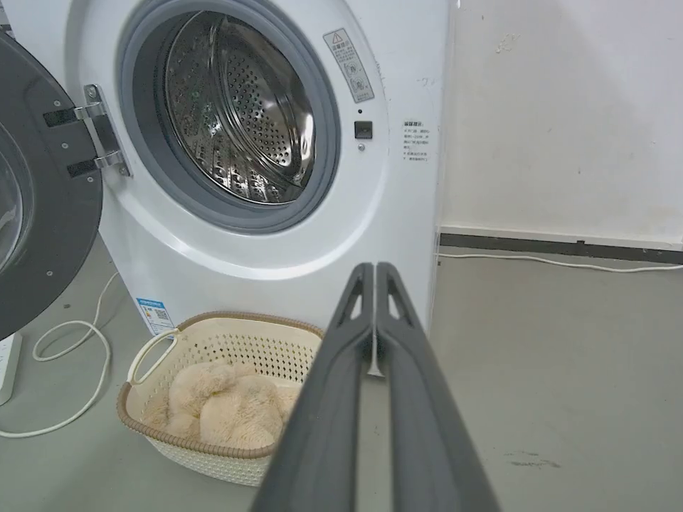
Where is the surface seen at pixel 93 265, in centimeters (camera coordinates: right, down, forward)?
(-80.0, 3.1, 116.8)

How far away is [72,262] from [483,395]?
0.732m

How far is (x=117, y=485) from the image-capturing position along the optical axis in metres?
0.566

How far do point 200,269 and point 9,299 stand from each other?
10.18 inches

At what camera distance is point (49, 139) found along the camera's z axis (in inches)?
19.24

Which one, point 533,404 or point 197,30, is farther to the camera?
point 533,404

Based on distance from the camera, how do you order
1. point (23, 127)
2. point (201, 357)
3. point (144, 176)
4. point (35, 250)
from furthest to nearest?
point (201, 357), point (144, 176), point (35, 250), point (23, 127)

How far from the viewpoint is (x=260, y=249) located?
593 mm

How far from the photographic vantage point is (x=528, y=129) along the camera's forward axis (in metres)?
0.825

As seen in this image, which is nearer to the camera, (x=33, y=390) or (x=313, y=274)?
(x=313, y=274)

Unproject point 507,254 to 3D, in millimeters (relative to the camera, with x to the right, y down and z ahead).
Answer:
(487, -6, 993)

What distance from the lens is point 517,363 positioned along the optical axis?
0.691 metres

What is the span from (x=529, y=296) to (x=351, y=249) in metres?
0.580

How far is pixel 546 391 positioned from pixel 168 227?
2.470ft

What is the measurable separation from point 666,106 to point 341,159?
80.2cm

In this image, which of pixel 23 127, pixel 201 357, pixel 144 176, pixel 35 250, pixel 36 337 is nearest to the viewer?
pixel 23 127

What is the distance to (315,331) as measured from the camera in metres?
0.603

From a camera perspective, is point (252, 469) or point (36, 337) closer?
point (252, 469)

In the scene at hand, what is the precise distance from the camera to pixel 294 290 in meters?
0.595

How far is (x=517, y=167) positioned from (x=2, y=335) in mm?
1073

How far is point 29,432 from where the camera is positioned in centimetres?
66.5

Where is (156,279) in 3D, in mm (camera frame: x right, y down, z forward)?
(-352, 44, 688)

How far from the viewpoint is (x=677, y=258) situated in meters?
0.858
